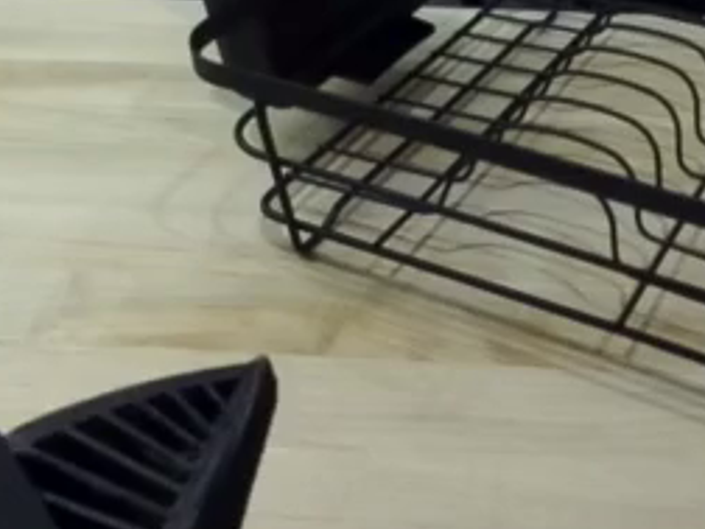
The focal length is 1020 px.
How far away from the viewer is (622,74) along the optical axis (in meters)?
0.56

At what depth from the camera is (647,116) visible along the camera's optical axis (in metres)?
0.52

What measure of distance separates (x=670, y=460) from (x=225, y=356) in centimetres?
17.6

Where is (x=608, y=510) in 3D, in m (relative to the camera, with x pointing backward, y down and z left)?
(-0.338, 0.084, -0.087)

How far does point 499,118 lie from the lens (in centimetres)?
52.2

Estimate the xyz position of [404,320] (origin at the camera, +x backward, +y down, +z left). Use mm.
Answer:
(-421, 23, -22)

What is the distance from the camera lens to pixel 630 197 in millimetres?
320

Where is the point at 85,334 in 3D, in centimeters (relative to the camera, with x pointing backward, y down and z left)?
(-43.2, 2.8, 10.6)

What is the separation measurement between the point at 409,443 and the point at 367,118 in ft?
0.39

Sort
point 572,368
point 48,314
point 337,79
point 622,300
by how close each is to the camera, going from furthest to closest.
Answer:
point 337,79 → point 48,314 → point 622,300 → point 572,368

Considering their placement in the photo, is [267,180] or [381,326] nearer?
[381,326]

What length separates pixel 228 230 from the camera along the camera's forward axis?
47.8cm

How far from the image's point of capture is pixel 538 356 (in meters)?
0.40

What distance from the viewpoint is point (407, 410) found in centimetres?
38.2

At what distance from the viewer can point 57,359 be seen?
0.42m

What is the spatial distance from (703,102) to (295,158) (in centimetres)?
21.6

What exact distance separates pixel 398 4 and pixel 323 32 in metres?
0.07

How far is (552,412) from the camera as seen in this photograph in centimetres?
37.4

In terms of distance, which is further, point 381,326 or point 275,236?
point 275,236

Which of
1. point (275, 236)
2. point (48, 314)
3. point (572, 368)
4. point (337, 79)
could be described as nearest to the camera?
point (572, 368)

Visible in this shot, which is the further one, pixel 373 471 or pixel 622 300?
pixel 622 300

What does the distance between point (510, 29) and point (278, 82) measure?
263 millimetres

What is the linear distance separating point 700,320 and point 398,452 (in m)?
0.14
